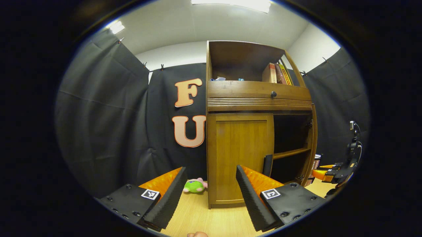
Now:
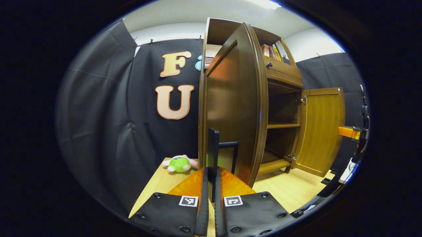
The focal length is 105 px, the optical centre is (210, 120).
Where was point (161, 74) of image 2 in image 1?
[175, 104]
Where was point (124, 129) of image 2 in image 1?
[145, 154]
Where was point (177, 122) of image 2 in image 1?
[194, 150]
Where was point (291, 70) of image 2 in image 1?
[298, 92]
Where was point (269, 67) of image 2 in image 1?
[274, 97]
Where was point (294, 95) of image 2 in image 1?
[305, 119]
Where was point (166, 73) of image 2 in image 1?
[180, 104]
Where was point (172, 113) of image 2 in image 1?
[189, 142]
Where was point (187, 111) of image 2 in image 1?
[202, 140]
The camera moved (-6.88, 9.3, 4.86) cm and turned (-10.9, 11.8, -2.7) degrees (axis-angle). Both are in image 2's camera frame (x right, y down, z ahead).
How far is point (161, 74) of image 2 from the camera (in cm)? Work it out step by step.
Same point in image 1: (175, 104)
Lens distortion: too large to triangulate
Depth by eye ≈ 79.0 cm
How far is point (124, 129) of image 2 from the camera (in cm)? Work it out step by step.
Same point in image 1: (145, 154)
Lens distortion: too large to triangulate
Depth by eye ≈ 61.1 cm
